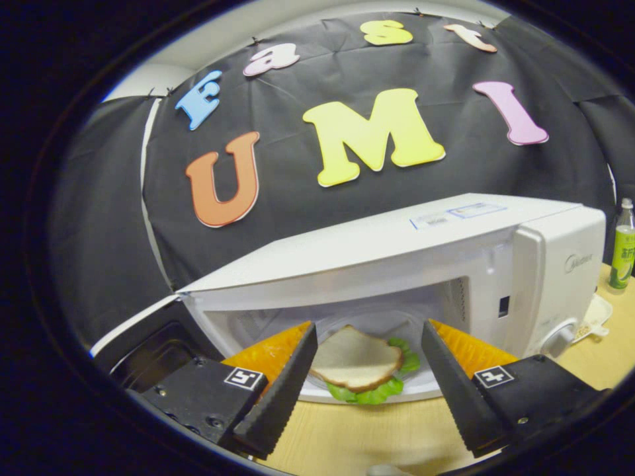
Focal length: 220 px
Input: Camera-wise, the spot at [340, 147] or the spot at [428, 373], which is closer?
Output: The spot at [428, 373].
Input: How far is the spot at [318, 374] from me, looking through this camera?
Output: 23.8 cm.
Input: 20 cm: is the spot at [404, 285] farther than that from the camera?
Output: No.
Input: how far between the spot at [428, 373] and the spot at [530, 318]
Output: 18.5 cm.
